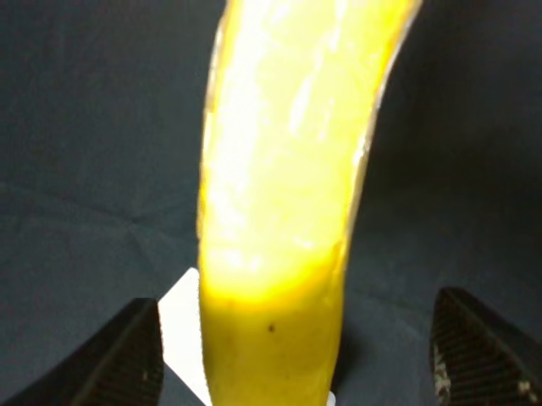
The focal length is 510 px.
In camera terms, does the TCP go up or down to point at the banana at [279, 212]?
Up.
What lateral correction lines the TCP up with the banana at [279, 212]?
Left 0.3 cm.
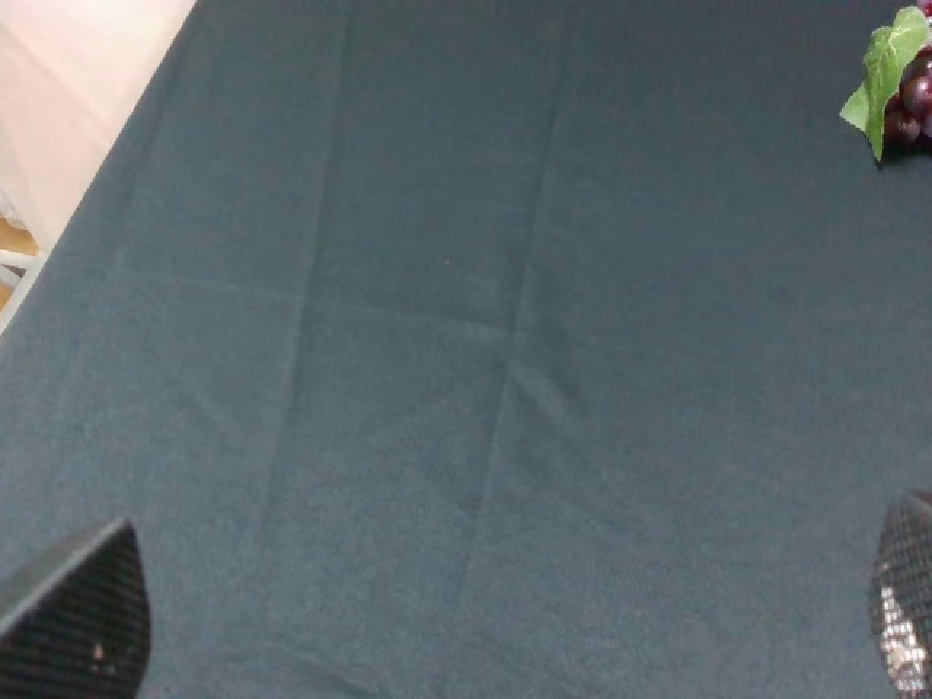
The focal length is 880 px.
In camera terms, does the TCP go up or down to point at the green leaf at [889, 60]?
Up.
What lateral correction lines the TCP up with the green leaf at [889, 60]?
Right 21.3 cm.
